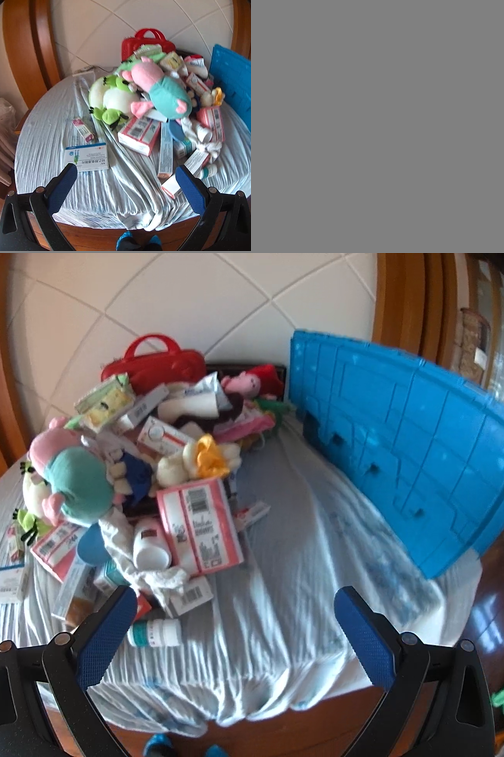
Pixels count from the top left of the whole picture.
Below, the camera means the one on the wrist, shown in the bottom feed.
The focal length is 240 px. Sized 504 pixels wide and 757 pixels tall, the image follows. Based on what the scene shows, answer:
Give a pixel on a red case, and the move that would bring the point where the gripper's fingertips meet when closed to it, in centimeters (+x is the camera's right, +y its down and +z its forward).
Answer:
(159, 365), offset (-23.2, -41.7, 39.5)

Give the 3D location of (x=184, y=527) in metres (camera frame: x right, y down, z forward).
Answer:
(-0.083, 0.027, 0.285)

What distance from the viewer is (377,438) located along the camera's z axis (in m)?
0.35

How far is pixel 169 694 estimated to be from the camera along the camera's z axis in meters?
0.22

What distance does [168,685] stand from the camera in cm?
20.6

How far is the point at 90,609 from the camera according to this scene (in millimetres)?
243

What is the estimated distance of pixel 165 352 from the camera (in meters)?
0.54

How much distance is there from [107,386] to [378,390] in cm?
46.3

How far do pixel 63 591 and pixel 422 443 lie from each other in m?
0.53

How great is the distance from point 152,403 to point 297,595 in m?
0.37

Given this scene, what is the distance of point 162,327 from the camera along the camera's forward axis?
0.61 meters

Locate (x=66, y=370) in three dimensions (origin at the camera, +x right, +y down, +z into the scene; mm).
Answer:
(-668, -515, 572)

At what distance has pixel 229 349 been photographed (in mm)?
734

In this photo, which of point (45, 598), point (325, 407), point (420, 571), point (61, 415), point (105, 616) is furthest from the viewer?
point (61, 415)

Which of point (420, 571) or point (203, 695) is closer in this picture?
point (203, 695)

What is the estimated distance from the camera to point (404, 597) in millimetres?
314

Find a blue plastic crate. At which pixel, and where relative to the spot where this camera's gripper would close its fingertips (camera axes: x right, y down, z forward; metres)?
[414, 438], offset (0.241, -0.140, 0.148)

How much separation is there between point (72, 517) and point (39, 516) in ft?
0.40

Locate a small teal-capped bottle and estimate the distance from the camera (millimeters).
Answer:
(153,633), 233 millimeters

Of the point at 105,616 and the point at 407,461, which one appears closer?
the point at 105,616

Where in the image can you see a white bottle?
[149,543]
